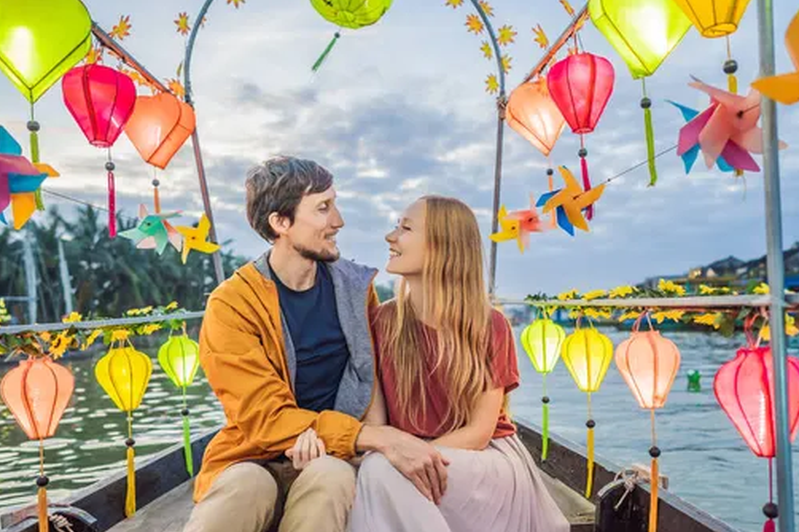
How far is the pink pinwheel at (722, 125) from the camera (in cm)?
164.6
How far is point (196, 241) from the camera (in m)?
3.527
